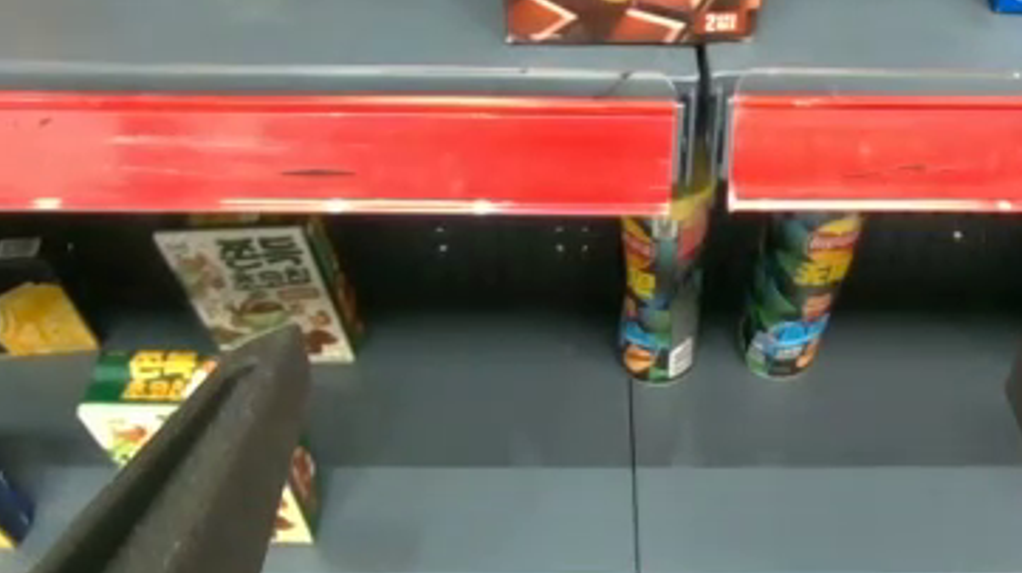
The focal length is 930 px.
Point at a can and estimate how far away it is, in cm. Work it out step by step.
Pixel: (808, 238)
Endpoints: (756, 280), (832, 301)
Size in the image = sqrt((832 - 756)**2 + (301 - 280)**2) = 79 px
True size ~ 5.6 cm
Depth = focal length * true size / size in the image = 930 * 5.6 / 79 = 65.9 cm
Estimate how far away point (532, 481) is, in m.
0.66
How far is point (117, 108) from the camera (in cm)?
32.2
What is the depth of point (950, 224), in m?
0.74
